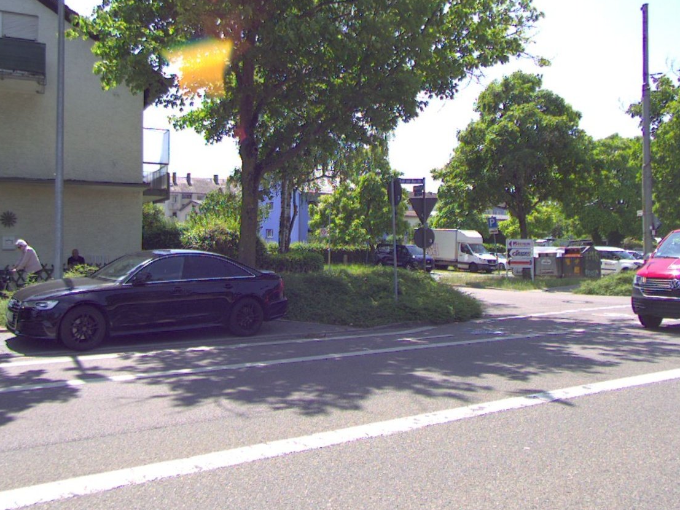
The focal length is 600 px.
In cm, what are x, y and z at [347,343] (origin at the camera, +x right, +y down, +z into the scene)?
(9, 129, 935)

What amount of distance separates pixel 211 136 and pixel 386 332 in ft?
28.6

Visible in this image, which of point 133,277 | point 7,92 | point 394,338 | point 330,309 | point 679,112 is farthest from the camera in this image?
point 679,112

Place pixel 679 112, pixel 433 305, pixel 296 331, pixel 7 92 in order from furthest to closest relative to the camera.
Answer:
pixel 679 112 > pixel 7 92 > pixel 433 305 > pixel 296 331

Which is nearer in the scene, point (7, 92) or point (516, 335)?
point (516, 335)

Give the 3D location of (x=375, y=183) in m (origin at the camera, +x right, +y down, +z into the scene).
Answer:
(2.47, -5.13, 45.64)

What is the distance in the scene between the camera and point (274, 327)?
11.3m

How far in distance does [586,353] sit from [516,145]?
835 inches

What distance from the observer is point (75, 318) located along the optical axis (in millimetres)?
8769

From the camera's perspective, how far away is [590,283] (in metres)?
24.2

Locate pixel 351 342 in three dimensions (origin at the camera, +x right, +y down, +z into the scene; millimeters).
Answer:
(146, 1293, 9511)

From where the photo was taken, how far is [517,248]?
2923 cm

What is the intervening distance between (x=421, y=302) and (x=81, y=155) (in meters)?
11.3

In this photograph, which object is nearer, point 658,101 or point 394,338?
point 394,338

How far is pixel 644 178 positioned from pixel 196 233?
18.0 m

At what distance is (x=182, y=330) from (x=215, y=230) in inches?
291

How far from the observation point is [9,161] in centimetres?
1669

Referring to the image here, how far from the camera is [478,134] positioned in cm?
3084

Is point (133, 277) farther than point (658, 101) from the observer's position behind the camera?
No

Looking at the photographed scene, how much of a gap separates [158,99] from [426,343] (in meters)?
8.12

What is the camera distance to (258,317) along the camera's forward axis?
1209 cm

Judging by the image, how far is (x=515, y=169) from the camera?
32130 mm

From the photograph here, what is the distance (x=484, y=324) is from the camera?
12405mm
